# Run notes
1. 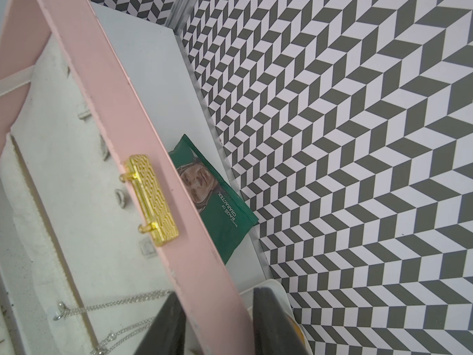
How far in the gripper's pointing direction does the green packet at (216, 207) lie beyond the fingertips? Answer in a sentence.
Only counting the approach direction, the green packet at (216, 207) is forward of the fingertip plane by 11.0in.
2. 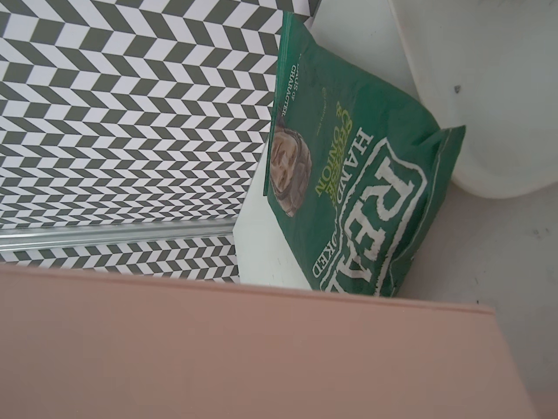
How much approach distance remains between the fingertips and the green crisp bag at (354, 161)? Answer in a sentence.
Along where the gripper points, the separation between its tips and the green crisp bag at (354, 161) is 5.4in.
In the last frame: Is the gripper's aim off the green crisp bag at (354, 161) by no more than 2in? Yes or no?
no
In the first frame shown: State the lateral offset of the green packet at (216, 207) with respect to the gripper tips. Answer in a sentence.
The sideways correction needed to align the end effector with the green packet at (216, 207) is 0.8in to the right.
